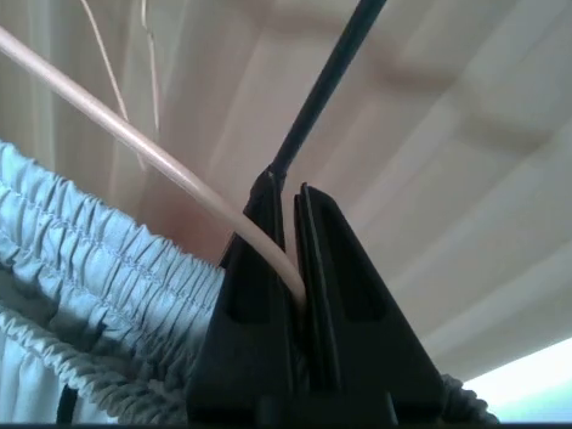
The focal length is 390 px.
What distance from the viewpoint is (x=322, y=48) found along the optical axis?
21.89 inches

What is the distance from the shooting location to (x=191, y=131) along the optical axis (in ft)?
2.290

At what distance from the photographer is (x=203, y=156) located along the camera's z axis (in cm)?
73.2

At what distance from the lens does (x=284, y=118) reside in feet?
2.114

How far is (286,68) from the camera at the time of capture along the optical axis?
59.1 centimetres

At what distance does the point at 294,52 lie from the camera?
571 millimetres

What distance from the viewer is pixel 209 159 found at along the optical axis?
738 millimetres

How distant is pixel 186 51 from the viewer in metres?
0.590

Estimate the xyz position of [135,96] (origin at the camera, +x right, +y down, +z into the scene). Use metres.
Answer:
(-0.256, -0.201, 0.657)

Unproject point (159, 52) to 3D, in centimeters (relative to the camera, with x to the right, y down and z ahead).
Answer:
(-19.5, -25.0, 59.8)

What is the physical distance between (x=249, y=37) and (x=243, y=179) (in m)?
0.270

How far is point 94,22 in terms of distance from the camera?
566 millimetres

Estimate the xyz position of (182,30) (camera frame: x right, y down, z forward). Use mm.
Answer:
(-151, -269, 567)
